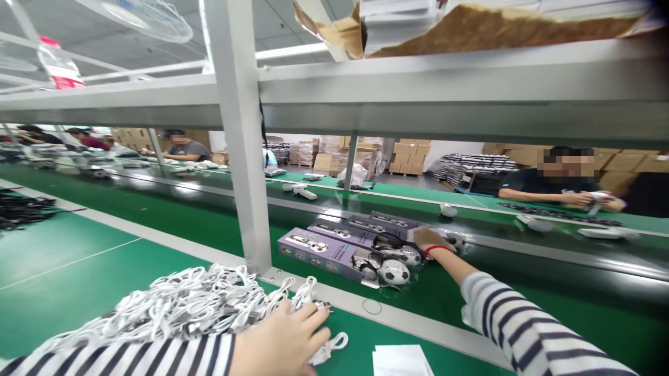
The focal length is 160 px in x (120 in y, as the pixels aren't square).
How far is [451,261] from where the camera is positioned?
1.041 ft

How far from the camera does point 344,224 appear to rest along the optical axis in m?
0.536

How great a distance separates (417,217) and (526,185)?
1.126 m

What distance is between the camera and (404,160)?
17.479 feet

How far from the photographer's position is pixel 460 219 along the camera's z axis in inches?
31.09

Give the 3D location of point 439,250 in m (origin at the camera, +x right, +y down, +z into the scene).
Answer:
(0.228, 0.181, 0.355)

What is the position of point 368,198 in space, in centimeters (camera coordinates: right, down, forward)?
(23.0, 9.7, 110.4)

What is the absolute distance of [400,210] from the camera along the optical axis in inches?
35.88

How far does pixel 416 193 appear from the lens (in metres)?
1.174

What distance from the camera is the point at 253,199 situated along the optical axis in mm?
286

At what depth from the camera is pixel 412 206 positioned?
3.096 ft

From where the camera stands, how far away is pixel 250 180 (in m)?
0.272

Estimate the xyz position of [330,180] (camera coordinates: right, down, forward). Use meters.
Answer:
(-0.031, -0.078, 1.350)
